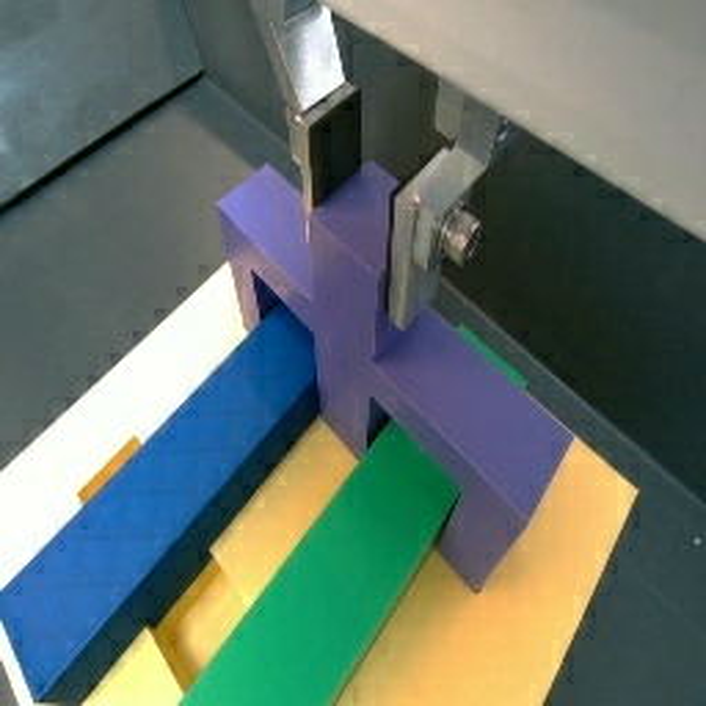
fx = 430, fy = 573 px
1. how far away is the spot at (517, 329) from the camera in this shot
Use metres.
approximately 0.294 m
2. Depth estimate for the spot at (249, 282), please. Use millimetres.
approximately 212 mm
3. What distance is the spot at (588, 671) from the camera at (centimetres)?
approximately 21.6 cm
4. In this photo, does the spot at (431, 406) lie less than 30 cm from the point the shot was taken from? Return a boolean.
true
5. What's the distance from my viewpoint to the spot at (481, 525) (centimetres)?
approximately 15.9 cm
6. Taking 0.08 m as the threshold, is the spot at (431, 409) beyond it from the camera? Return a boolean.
true
